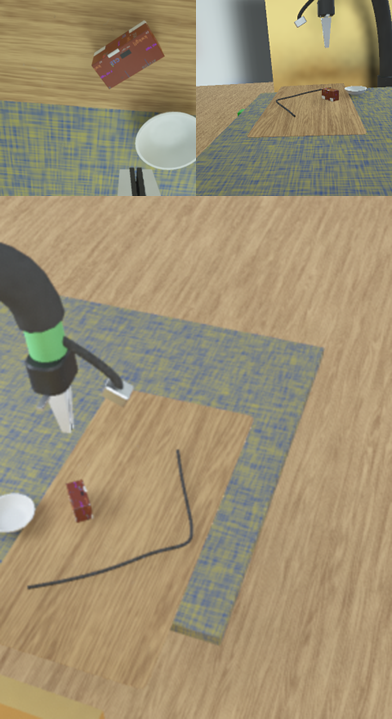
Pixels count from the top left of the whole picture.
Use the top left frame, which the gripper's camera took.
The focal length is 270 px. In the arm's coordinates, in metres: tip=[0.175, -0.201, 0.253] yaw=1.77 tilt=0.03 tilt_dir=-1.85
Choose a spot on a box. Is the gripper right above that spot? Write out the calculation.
Box: pixel (127, 55)
Going straight down, the gripper lands at: (125, 56)
Error right in the image: about 0.001 m
Error up in the image: about 0.001 m
Image right, in the arm's axes = (cos(yaw), sin(yaw)) = (cos(1.77), sin(1.77)) = (-0.198, 0.980)
Image up, in the arm's axes = (-sin(yaw), cos(yaw)) = (-0.980, -0.198)
Move = error right * image right + error up * image up = 0.001 * (-0.198, 0.980) + 0.001 * (-0.980, -0.198) = (-0.001, 0.001) m
New position = tip + move = (0.175, -0.201) + (-0.001, 0.001) = (0.174, -0.200) m
Length of the move = sqrt((-0.001)^2 + 0.001^2) = 0.001 m
Lined up (within 0.02 m)? 0.001 < 0.02, so yes
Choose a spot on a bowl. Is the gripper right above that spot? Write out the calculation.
Bowl: pixel (171, 140)
Going straight down, the gripper lands at: (125, 56)
Error right in the image: about 0.063 m
Error up in the image: about -0.128 m
Image right, in the arm's axes = (cos(yaw), sin(yaw)) = (cos(1.77), sin(1.77)) = (-0.198, 0.980)
Image up, in the arm's axes = (-sin(yaw), cos(yaw)) = (-0.980, -0.198)
Move = error right * image right + error up * image up = 0.063 * (-0.198, 0.980) + (-0.128) * (-0.980, -0.198) = (0.113, 0.087) m
New position = tip + move = (0.175, -0.201) + (0.113, 0.087) = (0.288, -0.114) m
Length of the move = sqrt(0.113^2 + 0.087^2) = 0.143 m
Lined up (within 0.02 m)? 0.143 >= 0.02, so no
